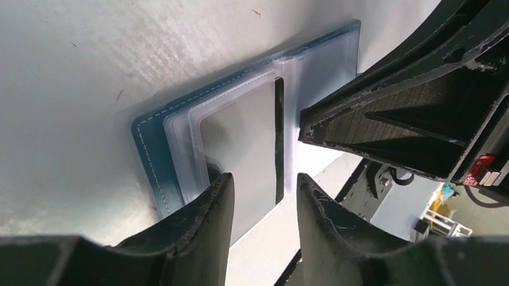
### nearest to the jaws — the grey card at pixel <244, 140> or the open card holder at pixel <146, 140>?
The grey card.

